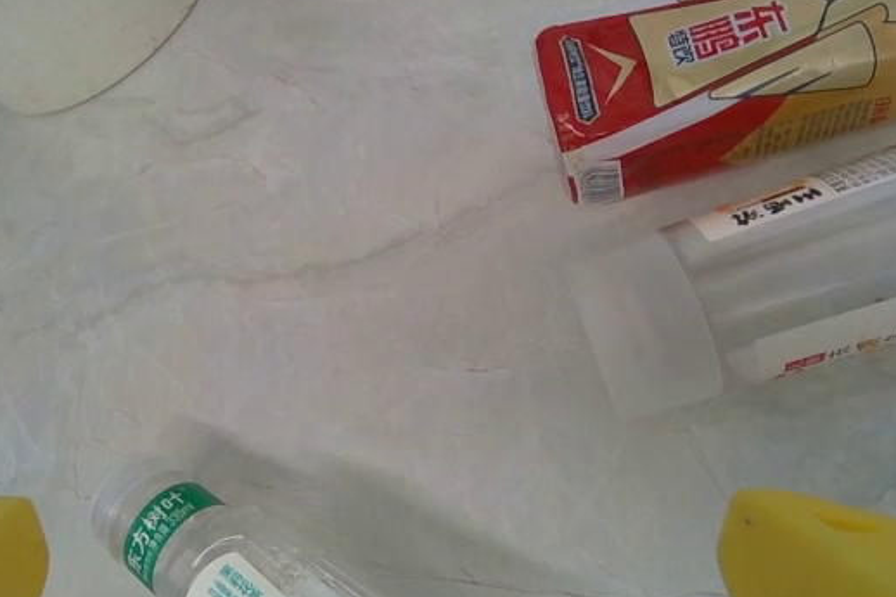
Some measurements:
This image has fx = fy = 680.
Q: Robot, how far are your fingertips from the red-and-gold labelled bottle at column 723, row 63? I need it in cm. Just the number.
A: 21.2
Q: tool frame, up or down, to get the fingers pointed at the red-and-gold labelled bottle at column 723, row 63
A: up
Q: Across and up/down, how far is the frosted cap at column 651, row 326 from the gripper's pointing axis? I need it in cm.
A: right 8.5 / down 3.4
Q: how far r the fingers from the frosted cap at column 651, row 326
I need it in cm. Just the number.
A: 14.5
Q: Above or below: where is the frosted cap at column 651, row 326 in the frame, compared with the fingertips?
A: above
